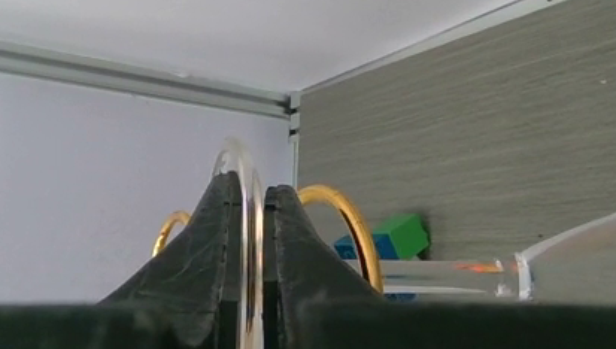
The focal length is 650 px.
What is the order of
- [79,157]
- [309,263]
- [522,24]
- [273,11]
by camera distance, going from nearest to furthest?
1. [309,263]
2. [522,24]
3. [273,11]
4. [79,157]

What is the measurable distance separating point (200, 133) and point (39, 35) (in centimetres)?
25.0

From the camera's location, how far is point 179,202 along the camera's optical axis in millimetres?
829

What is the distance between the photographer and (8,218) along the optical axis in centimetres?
71.5

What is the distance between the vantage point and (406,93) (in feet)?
2.157

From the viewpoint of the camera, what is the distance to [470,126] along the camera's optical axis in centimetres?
57.9

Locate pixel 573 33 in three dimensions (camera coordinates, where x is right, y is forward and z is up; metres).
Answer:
(0.202, 0.496, 0.108)

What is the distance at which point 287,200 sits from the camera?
126 mm

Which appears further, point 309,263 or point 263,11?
point 263,11

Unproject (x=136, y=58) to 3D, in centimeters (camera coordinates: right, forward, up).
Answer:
(-20.4, 74.6, 13.7)

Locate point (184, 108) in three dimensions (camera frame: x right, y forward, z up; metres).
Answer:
(-0.165, 0.842, 0.088)

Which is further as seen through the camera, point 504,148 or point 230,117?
point 230,117

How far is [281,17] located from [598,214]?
324 millimetres

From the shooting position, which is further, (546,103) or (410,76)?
(410,76)

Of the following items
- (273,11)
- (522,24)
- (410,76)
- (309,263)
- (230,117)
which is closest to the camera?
(309,263)

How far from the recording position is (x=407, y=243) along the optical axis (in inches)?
23.40

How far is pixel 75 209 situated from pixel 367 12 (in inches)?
16.41

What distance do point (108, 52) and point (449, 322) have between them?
745 millimetres

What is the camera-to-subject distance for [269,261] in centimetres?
9.6

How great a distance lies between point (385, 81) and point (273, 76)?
171mm

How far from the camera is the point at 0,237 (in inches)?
27.96

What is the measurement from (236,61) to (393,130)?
205 millimetres

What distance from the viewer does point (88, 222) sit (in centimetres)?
76.5
